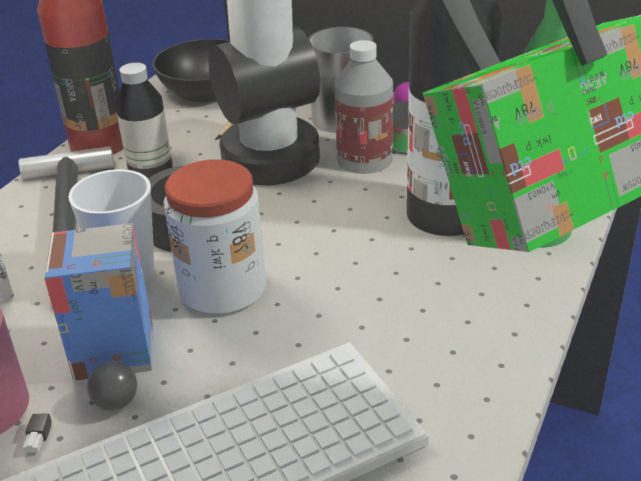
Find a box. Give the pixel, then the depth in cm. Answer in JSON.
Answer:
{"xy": [99, 298], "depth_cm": 76.0}

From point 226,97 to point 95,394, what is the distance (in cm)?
41.3

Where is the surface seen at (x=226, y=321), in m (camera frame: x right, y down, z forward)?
(-0.091, 0.079, 0.867)

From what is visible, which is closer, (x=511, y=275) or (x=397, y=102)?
(x=511, y=275)

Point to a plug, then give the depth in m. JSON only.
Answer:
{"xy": [37, 432], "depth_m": 0.746}

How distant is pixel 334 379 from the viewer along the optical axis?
0.77 m

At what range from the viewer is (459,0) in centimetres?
63.5

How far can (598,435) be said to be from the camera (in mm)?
1596

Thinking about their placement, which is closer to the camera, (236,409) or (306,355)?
(236,409)

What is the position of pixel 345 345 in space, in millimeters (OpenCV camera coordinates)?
(23, 95, 813)

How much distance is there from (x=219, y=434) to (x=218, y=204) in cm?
20.5

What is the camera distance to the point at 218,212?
0.81 meters

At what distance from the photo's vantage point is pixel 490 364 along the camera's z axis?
2.640ft

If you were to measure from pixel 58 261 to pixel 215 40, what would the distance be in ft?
2.05

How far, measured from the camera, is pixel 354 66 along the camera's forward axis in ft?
3.34

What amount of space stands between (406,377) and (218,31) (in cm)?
255.2

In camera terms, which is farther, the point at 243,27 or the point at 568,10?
the point at 243,27

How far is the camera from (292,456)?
2.317 feet

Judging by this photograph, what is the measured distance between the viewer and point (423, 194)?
948 millimetres
